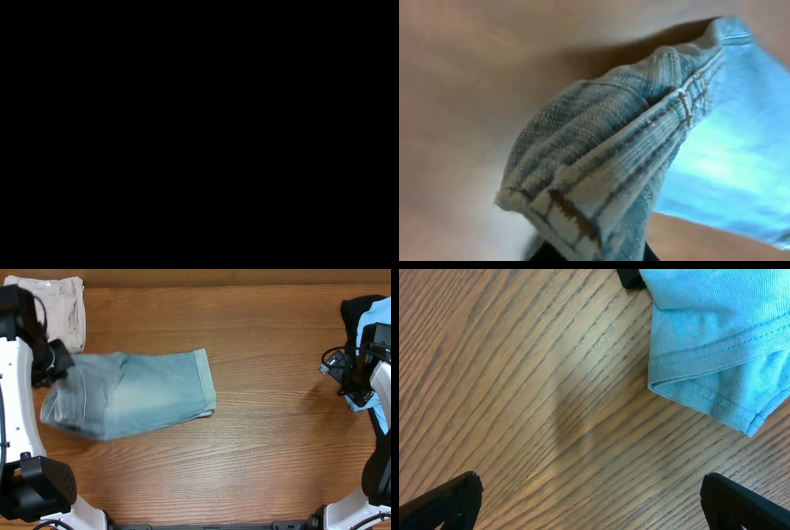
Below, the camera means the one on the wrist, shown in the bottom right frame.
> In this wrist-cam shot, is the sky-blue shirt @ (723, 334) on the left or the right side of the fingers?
The answer is right.
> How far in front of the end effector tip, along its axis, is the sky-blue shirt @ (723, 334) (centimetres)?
6.4cm forward.
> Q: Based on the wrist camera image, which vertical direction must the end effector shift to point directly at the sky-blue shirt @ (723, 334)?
Move up in the image.
